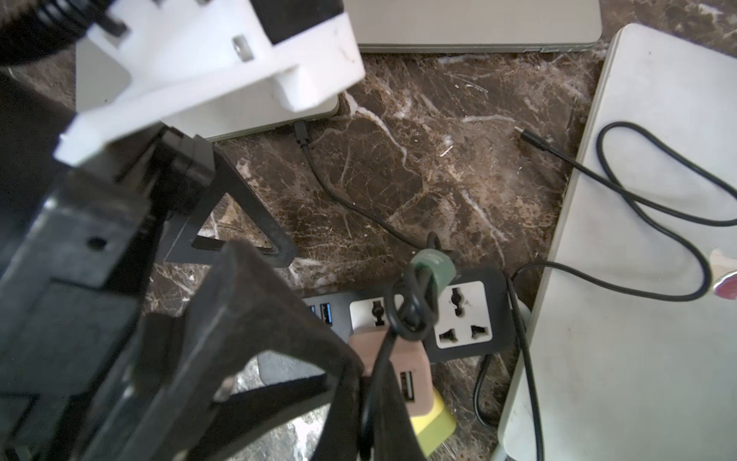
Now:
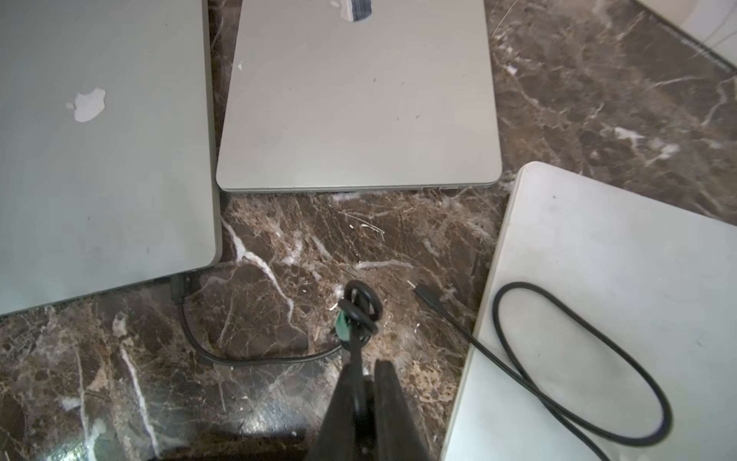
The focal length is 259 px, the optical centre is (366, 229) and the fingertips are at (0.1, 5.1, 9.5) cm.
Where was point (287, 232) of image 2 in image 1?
[396, 91]
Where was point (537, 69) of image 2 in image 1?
out of view
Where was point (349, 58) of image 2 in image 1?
out of view
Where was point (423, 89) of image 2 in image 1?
out of view
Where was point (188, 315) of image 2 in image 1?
[308, 160]
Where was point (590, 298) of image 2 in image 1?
[679, 134]
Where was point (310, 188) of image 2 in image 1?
[420, 46]
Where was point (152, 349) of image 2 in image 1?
[277, 189]
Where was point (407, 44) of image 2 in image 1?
out of view
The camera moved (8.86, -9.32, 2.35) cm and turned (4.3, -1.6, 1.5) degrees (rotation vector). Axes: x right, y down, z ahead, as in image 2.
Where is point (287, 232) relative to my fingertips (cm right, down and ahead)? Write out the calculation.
In image 1: (396, 91)
Lens distortion: small, but non-square pixels can throw off triangulation
Depth by eye ≈ 19.7 cm
Right of the camera = (x - centre x) * depth / focal length = (287 - 366) * 19.7 / 259 = -6.0 cm
Down from the camera = (y - centre y) * depth / focal length = (232 - 229) * 19.7 / 259 = 0.2 cm
From the fingertips = (right, down, depth) - fingertips = (-6.0, 0.2, 19.7) - (0.1, 5.1, 9.5) = (-6.1, -4.9, 10.2) cm
Between the fingers? no
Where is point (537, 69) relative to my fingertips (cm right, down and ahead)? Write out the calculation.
In image 1: out of view, so can't triangulate
Depth by eye ≈ 21.0 cm
Right of the camera ≈ 13.9 cm
Down from the camera ≈ -12.1 cm
From the fingertips = (right, down, depth) - fingertips = (13.9, -12.1, 21.0) - (0.1, 5.1, 9.5) = (13.8, -17.2, 11.5) cm
Between the fingers? no
